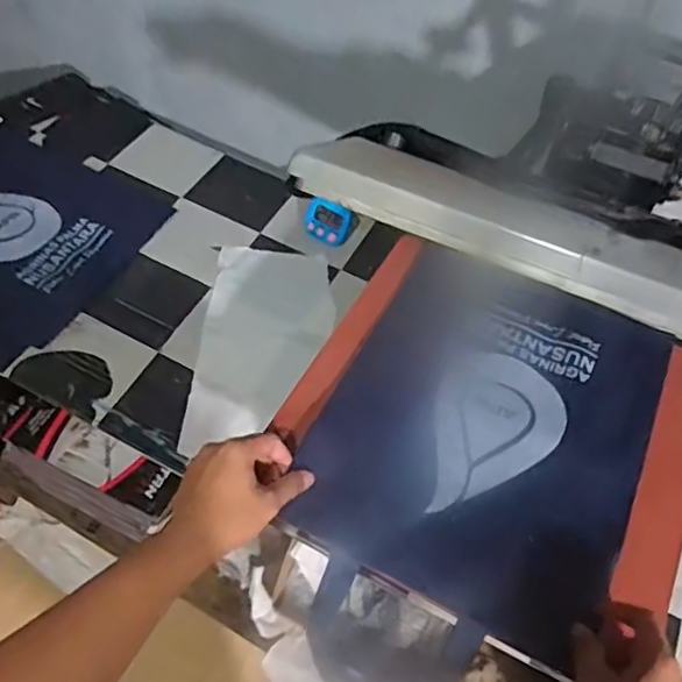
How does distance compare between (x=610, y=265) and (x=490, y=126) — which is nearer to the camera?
(x=610, y=265)

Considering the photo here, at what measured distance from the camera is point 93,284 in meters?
0.92

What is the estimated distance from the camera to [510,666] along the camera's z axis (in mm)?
1068

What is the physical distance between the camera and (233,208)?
1072 mm

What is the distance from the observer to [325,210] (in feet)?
3.28

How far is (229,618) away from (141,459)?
1.011 ft

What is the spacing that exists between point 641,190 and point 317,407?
0.35 metres

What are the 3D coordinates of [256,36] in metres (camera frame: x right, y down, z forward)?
(-0.152, -0.548, 1.188)

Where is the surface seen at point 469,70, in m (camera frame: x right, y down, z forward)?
(0.177, -0.373, 0.908)

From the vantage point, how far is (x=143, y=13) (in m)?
1.18

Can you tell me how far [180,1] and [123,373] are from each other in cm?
71.3

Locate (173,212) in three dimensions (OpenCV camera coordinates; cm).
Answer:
(-25.6, -19.7, 101.1)

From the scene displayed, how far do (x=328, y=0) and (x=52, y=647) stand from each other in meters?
1.06

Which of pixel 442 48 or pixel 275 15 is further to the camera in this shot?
pixel 275 15

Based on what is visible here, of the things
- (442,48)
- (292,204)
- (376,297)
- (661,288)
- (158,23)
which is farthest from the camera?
(158,23)

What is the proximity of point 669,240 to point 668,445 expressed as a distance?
35.4 centimetres

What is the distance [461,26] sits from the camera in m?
0.87

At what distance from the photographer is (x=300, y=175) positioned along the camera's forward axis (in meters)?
0.42

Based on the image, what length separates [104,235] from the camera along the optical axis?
0.98 meters

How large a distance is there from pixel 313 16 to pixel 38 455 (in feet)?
2.99

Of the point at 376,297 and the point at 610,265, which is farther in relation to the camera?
the point at 376,297

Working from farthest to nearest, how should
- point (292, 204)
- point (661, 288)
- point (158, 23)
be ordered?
1. point (158, 23)
2. point (292, 204)
3. point (661, 288)

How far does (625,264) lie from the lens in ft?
1.20
